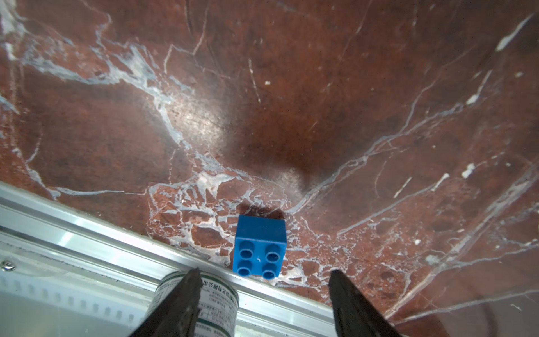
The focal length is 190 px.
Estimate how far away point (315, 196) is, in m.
0.122
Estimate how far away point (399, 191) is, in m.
0.119
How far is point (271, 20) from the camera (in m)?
0.081
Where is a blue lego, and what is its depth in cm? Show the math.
Pixel: (261, 234)
Endpoints: (234, 245), (285, 250)
Span in pixels = sqrt((285 - 234)**2 + (250 - 245)**2) = 51 px
Real span ~ 3.1 cm
Depth = focal length * real span / span in pixels = 190 * 3.1 / 51 = 11.5 cm
